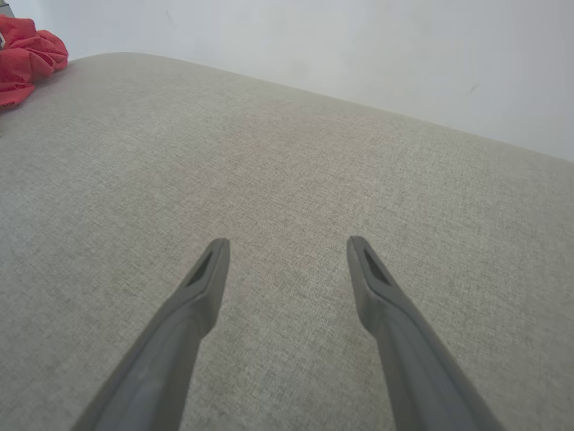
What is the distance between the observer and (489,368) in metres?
0.109

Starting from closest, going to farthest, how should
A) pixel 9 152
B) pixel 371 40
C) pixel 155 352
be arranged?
pixel 155 352
pixel 9 152
pixel 371 40

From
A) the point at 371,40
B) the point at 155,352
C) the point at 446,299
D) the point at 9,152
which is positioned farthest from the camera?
the point at 371,40

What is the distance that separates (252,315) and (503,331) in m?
0.112

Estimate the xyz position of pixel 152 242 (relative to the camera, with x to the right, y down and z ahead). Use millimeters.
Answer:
(-74, 15, 163)

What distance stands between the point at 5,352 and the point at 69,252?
5.4 centimetres

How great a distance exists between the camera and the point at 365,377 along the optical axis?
11.0 centimetres

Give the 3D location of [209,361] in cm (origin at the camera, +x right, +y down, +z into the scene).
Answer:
(-3.2, 6.0, 11.8)

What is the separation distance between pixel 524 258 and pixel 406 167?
96mm

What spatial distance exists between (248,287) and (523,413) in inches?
4.81

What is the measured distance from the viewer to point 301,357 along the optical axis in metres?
0.116

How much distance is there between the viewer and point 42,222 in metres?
0.178

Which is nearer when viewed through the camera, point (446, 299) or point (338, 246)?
point (446, 299)

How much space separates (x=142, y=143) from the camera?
0.237 meters

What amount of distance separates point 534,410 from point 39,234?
0.839 ft

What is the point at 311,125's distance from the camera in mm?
262

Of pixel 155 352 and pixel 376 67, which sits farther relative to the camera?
pixel 376 67

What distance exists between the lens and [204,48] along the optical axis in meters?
0.612

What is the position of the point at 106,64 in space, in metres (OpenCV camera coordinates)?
(-0.234, -0.195, 0.399)

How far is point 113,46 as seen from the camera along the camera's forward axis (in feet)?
2.473

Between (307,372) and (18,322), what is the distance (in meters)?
0.138

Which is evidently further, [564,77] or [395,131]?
[564,77]

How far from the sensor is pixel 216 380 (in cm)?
11.2
